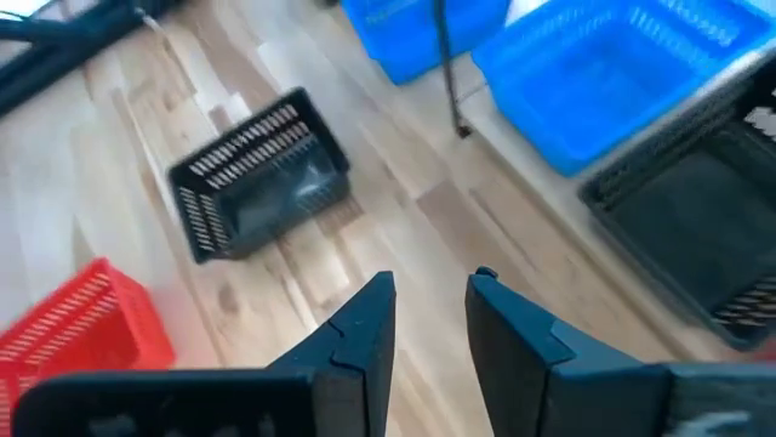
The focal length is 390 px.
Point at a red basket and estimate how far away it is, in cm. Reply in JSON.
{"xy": [92, 329], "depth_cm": 38.4}
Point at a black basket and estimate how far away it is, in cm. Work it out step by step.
Position in the image: (260, 180)
Endpoints: (225, 134), (283, 231)
Size in pixels = sqrt((283 - 225)^2 + (231 - 134)^2) = 113 px
True size ≈ 11.0 cm
Distance = focal length * true size / size in pixels = 390 * 11.0 / 113 = 38.0 cm
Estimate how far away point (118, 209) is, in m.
0.438
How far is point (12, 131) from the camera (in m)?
0.527
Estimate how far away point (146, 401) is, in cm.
3.5
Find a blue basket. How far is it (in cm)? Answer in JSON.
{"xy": [597, 62], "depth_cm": 31.8}
